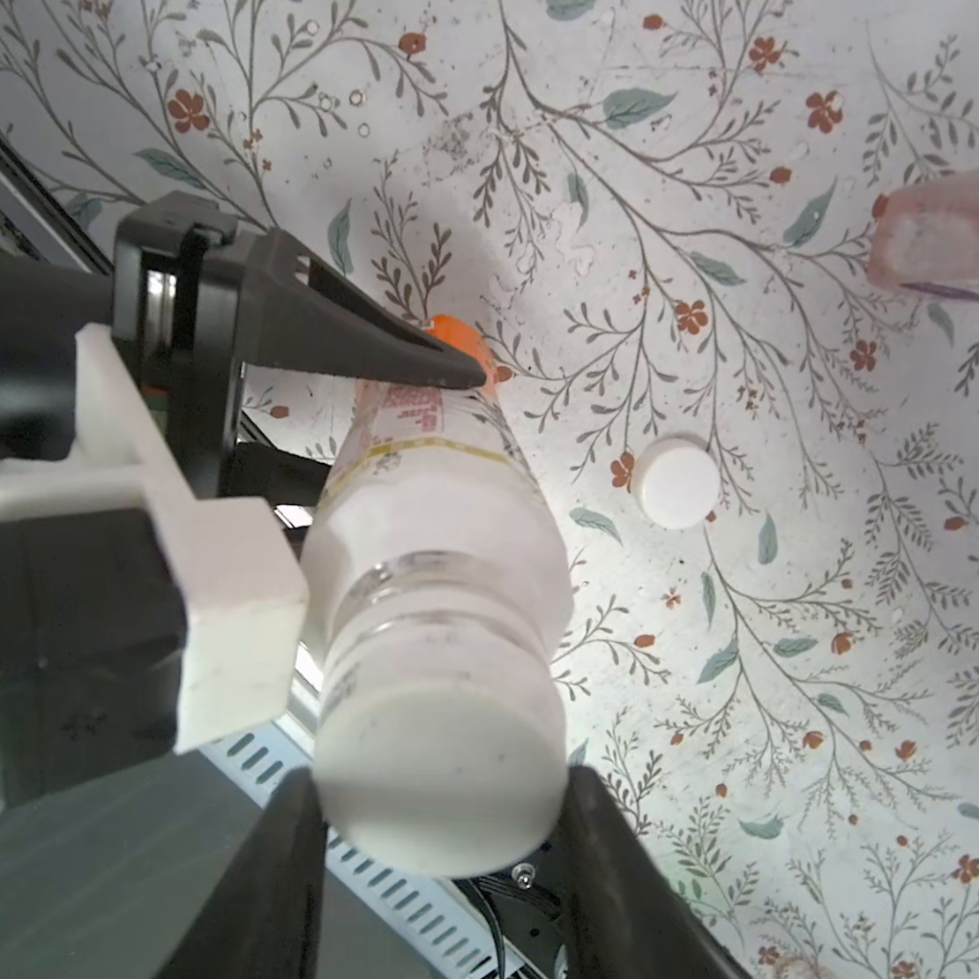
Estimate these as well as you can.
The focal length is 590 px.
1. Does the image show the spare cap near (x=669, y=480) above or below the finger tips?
above
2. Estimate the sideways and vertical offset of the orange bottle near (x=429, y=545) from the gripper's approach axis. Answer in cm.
left: 0.3 centimetres, then up: 2.8 centimetres
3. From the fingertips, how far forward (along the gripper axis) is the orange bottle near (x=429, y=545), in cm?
2.8 centimetres
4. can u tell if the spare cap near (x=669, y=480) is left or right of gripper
right
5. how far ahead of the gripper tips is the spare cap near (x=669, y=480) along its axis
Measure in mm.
189 millimetres
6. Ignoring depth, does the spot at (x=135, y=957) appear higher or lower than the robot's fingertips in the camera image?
lower
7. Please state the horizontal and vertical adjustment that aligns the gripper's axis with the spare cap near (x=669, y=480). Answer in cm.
right: 10.7 centimetres, then down: 4.3 centimetres
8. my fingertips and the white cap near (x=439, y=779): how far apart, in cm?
1.1 centimetres
